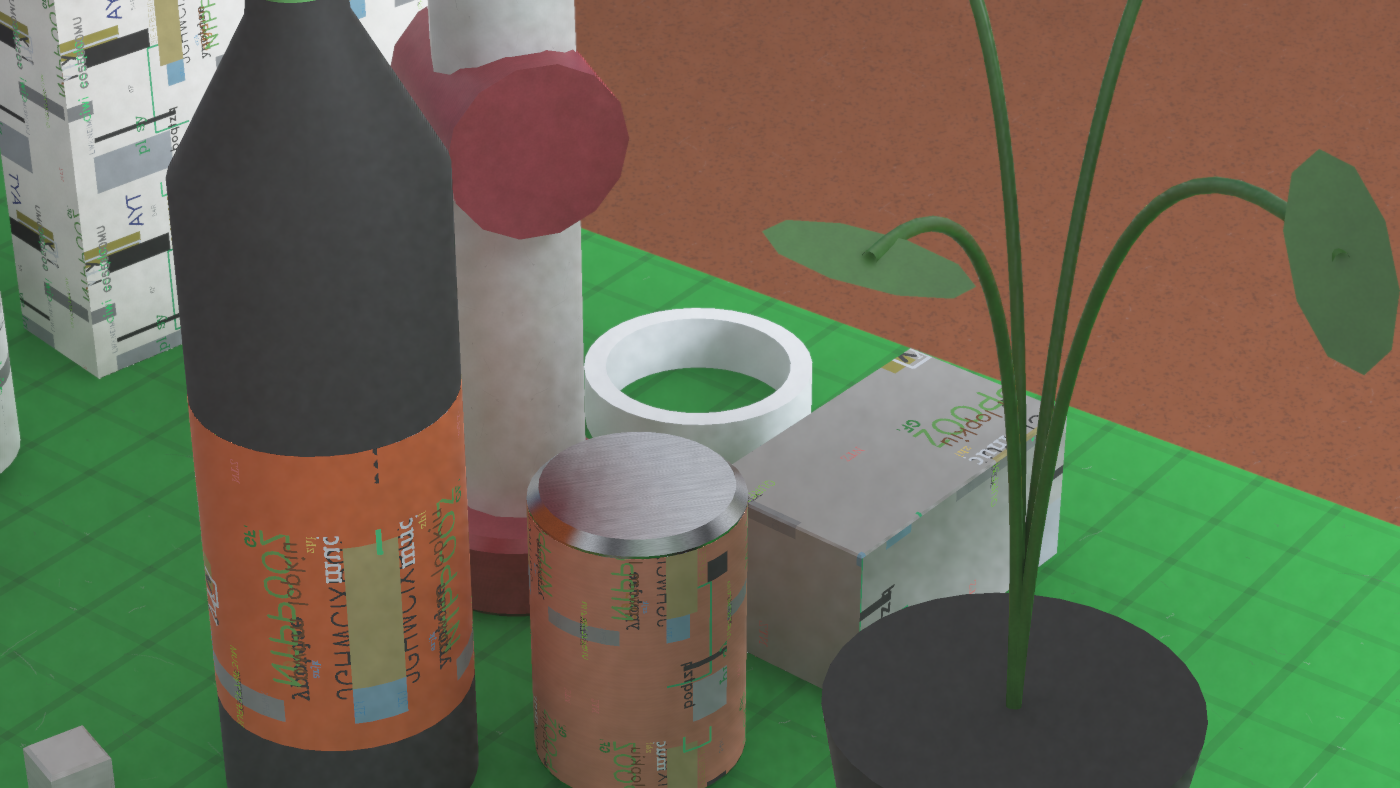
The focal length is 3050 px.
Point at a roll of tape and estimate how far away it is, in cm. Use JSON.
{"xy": [698, 349], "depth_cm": 129.1}
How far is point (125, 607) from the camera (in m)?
1.15
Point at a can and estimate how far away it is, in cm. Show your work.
Pixel: (638, 612)
Edges: (530, 610), (746, 610)
Apparent size = 746 − 530 = 216 px
Actual size ≈ 7.2 cm
Depth = focal length × actual size ÷ apparent size = 3050 × 7.2 ÷ 216 = 101.7 cm
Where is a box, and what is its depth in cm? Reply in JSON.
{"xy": [880, 509], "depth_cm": 108.4}
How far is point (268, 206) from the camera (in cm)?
90.6
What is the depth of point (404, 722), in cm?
100.9
